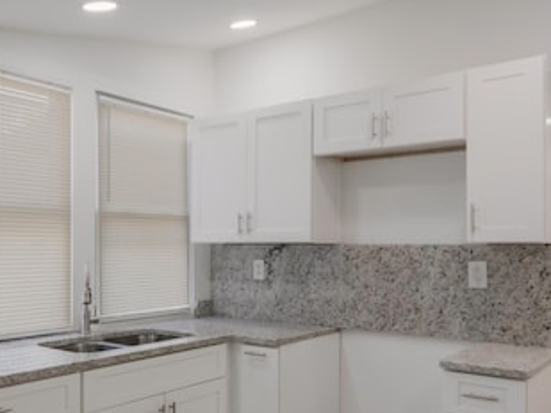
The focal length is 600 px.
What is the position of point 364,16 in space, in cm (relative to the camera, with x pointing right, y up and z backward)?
(47, 102, -343)

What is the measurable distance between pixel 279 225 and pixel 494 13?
57.1 inches

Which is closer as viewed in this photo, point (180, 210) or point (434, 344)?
point (434, 344)

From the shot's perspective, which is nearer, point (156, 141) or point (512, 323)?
point (512, 323)

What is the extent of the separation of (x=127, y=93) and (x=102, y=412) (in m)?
1.84

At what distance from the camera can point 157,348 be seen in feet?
8.53

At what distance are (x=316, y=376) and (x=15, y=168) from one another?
74.2 inches

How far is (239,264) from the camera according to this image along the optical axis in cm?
385

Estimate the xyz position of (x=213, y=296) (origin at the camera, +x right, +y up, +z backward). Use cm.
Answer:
(-42, -61, -393)

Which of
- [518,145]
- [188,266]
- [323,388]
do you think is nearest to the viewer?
[518,145]

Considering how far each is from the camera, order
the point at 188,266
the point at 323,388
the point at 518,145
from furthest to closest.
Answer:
the point at 188,266 > the point at 323,388 > the point at 518,145

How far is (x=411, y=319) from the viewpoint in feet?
10.4

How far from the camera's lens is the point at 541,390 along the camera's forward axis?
2.48 metres

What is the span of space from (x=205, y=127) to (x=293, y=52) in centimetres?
68

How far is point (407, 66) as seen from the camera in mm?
3269

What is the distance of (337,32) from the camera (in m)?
3.51

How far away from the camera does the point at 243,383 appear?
9.87ft

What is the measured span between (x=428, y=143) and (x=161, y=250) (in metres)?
1.68

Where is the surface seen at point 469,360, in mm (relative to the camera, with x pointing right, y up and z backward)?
(785, -635, -2485)

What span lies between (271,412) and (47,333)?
1196 mm

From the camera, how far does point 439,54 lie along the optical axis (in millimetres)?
3177

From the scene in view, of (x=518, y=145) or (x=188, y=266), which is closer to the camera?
(x=518, y=145)

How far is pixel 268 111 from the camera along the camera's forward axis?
340cm
